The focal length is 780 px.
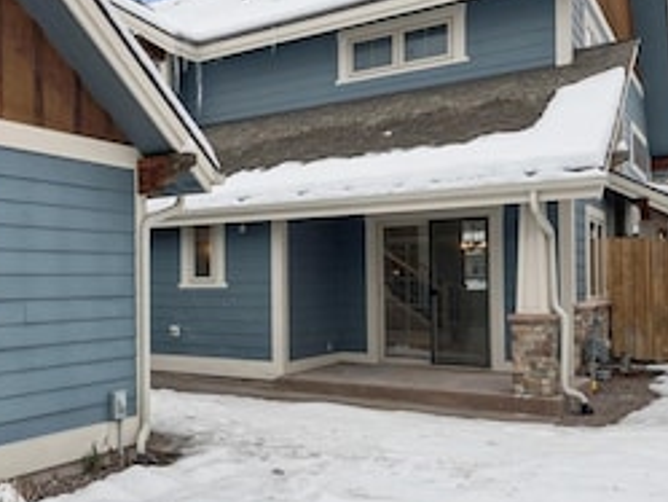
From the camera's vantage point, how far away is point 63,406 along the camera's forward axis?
5913 millimetres

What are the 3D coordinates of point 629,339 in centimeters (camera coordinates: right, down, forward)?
(412, 132, 1300)

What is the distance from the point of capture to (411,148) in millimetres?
10605

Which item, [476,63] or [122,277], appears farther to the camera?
[476,63]

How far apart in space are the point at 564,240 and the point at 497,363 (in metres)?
2.33

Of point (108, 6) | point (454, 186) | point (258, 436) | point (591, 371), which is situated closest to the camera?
point (108, 6)

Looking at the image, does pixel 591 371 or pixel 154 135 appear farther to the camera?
pixel 591 371

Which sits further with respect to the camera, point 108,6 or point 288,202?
point 288,202

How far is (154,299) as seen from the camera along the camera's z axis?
12047 mm

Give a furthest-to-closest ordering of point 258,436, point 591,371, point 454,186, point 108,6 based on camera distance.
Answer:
1. point 591,371
2. point 454,186
3. point 258,436
4. point 108,6

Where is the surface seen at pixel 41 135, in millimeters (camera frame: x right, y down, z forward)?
(-2235, -892, 5646)

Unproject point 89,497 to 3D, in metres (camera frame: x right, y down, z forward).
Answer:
(-1.76, 1.79, 5.37)

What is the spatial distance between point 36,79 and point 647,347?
10.2 m

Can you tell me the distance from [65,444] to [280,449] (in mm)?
2136

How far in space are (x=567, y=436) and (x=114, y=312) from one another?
448cm

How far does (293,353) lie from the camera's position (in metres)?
11.3

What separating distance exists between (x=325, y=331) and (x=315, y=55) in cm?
451

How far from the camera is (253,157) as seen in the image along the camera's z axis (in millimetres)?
11979

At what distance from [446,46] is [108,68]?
7.33 meters

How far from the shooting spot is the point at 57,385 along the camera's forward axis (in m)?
5.87

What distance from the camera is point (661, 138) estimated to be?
59.0ft

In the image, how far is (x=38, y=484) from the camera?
5.59m

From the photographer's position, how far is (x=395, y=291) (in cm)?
1232
